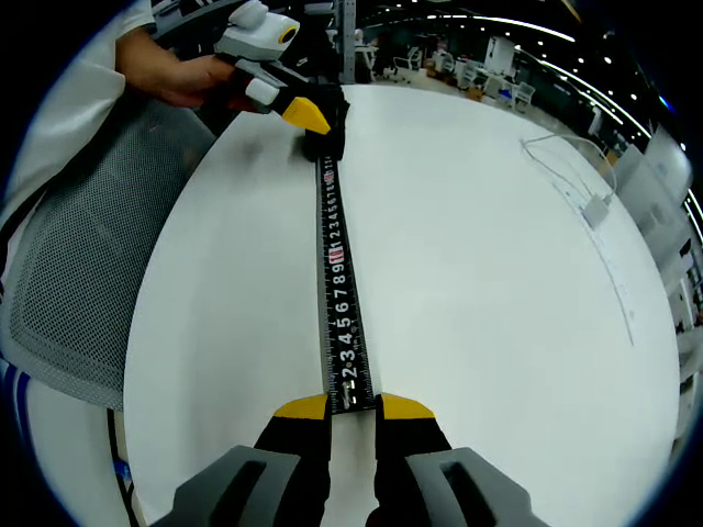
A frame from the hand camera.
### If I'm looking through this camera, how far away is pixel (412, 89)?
It's roughly 0.459 metres from the lens.

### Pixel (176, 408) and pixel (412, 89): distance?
Somewhere around 0.752 metres.

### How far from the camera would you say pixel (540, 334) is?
Estimated at 0.143 metres.

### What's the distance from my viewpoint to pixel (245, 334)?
The camera is 0.140 metres from pixel (245, 334).

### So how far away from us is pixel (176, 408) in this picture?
Roughly 0.107 metres from the viewpoint.

